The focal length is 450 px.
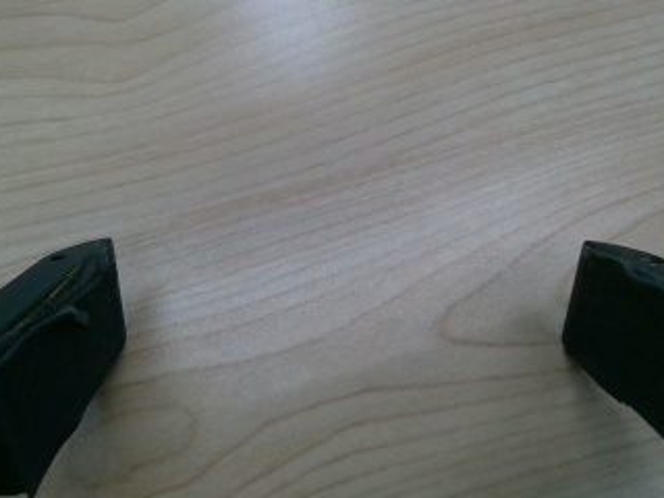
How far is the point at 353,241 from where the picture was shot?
10.6 cm

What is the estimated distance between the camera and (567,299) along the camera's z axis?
0.103 meters

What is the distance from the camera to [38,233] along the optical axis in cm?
10.1

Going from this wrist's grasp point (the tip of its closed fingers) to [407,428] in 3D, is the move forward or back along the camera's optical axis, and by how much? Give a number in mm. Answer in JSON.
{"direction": "back", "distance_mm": 22}

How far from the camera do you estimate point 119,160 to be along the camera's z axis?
0.364 feet

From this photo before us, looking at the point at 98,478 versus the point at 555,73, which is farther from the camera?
the point at 555,73

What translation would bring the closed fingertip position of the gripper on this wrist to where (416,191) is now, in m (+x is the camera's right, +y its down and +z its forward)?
(0.019, -0.016, 0.000)

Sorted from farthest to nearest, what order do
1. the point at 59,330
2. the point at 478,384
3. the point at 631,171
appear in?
the point at 631,171 → the point at 478,384 → the point at 59,330

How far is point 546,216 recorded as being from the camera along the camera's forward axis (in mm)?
112

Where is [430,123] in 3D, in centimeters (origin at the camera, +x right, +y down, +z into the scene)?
(2.6, -3.3, 12.1)

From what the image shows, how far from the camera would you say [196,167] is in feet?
0.366

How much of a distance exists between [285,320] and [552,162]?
0.079 m

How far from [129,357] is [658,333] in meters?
0.092

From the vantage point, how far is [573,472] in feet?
0.291

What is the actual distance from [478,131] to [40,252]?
0.370 ft

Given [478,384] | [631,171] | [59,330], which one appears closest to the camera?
[59,330]

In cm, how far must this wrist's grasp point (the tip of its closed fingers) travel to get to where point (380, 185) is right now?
2.1

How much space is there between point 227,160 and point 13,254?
0.180 feet

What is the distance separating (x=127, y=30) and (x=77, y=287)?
0.320ft

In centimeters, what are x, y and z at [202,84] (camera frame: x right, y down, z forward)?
(-3.6, -4.6, 12.2)

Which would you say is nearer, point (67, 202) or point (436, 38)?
point (67, 202)

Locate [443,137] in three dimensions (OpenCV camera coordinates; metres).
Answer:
(0.028, -0.029, 0.120)

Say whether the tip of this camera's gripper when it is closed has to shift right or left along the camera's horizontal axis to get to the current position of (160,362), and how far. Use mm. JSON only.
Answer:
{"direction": "left", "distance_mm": 37}

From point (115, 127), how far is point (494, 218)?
0.326ft

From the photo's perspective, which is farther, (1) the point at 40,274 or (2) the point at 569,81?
(2) the point at 569,81

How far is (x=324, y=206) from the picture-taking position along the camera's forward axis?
10.9cm

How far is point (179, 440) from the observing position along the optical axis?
86 millimetres
